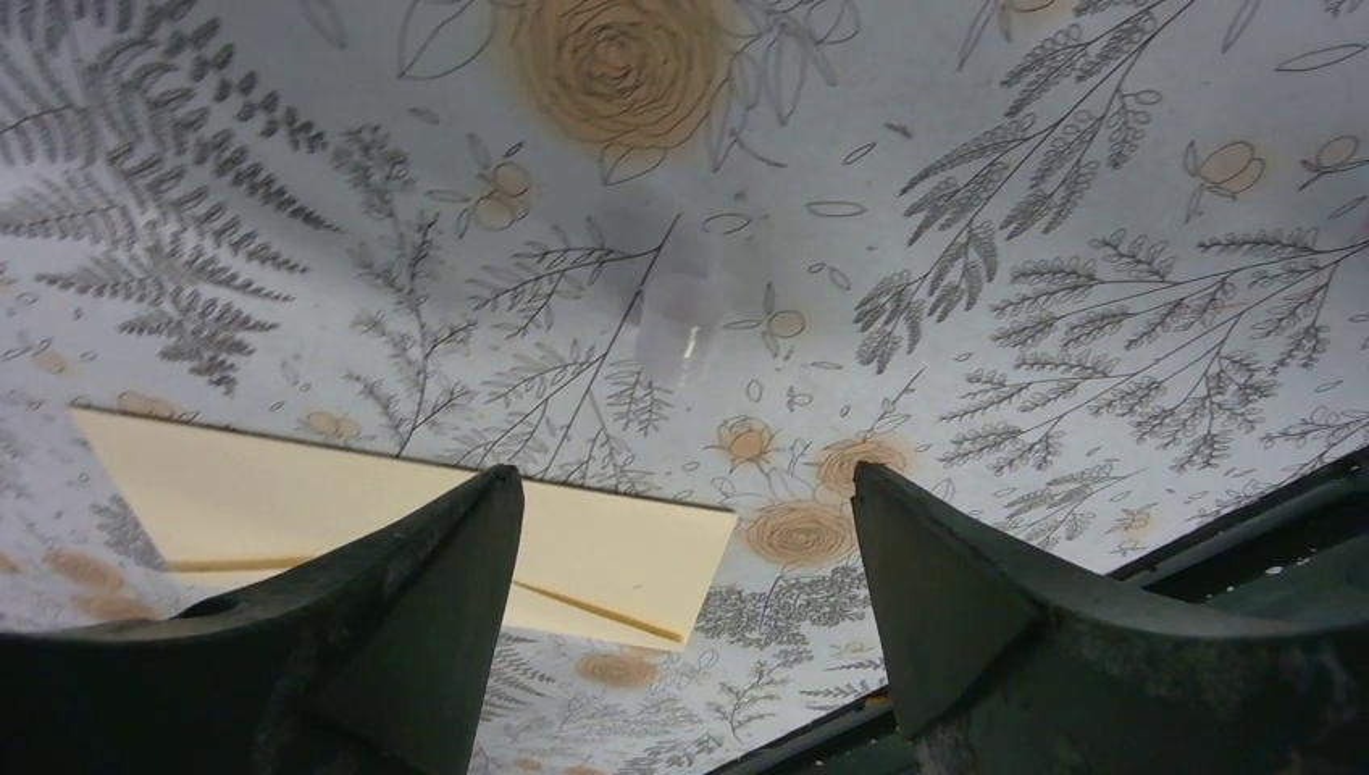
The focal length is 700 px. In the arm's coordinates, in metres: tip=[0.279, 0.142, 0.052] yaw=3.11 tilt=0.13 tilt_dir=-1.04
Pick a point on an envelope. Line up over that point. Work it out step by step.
Envelope: pixel (244, 501)
Spot straight below the gripper: (701, 333)
Error right in the picture ≈ -0.166 m
Error up in the picture ≈ -0.081 m
Picture right, in the arm's axes = (cos(yaw), sin(yaw)) = (cos(3.11), sin(3.11)) = (-1.000, 0.032)
Picture up, in the arm's axes = (-sin(yaw), cos(yaw)) = (-0.032, -1.000)
Move = error right · picture right + error up · picture up = -0.166 · (-1.000, 0.032) + (-0.081) · (-0.032, -1.000) = (0.169, 0.076) m
New position = tip + move = (0.279, 0.142) + (0.169, 0.076) = (0.448, 0.218) m
Distance to move = √(0.169² + 0.076²) = 0.185 m
Lined up before the move (within 0.02 m)? 0.185 ≥ 0.02, so no
